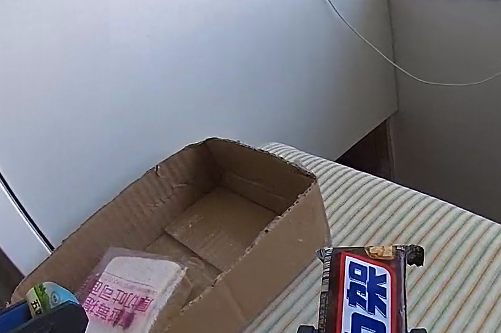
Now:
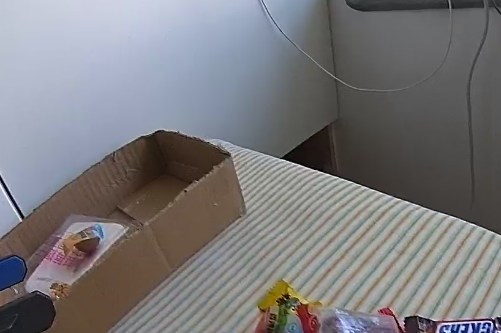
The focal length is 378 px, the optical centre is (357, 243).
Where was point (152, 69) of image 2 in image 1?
[197, 62]
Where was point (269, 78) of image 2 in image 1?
[328, 69]
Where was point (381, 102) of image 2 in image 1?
[447, 96]
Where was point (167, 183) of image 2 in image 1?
[225, 200]
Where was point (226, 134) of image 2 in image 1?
[279, 133]
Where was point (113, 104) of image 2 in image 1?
[151, 106]
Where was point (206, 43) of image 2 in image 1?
[258, 31]
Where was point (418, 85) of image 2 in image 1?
[491, 79]
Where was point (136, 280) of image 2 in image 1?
out of view
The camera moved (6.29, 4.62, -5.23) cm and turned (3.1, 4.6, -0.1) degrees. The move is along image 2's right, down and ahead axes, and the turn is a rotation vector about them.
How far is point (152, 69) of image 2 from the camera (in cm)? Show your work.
Match in image 1: (197, 62)
Lens distortion: too large to triangulate
Depth by eye ~ 39.6 cm
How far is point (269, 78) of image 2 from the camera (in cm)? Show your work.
Match in image 1: (328, 69)
Lens distortion: too large to triangulate
Depth by eye ~ 58.0 cm
